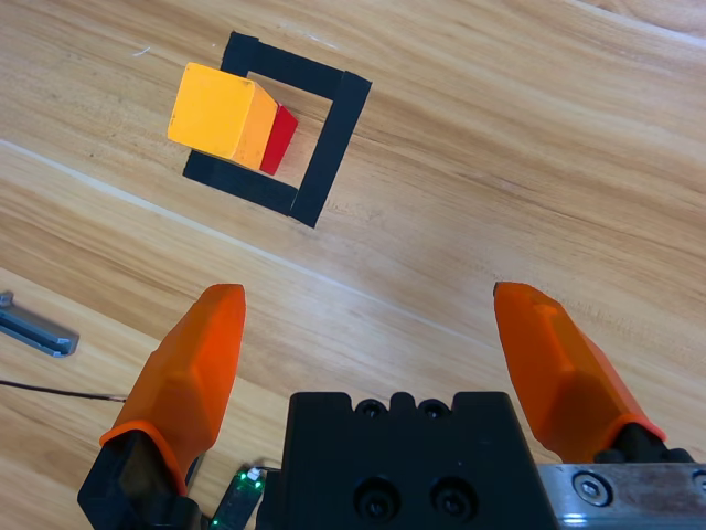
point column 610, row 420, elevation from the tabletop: 198 millimetres
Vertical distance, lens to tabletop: 290 millimetres
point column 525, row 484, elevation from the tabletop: 225 millimetres
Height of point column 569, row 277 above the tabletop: 0 millimetres
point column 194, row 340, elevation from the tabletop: 192 millimetres
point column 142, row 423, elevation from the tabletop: 215 millimetres
